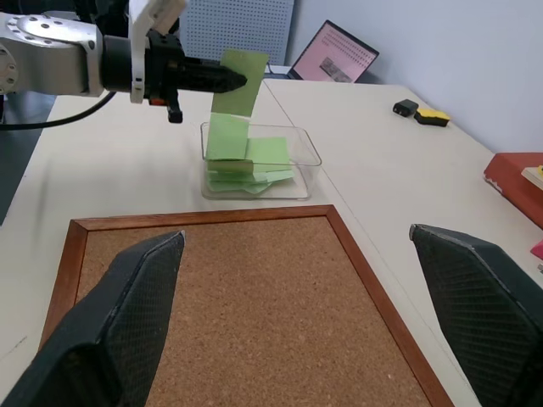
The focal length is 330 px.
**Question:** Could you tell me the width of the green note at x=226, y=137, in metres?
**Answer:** 0.050

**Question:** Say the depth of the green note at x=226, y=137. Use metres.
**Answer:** 0.419

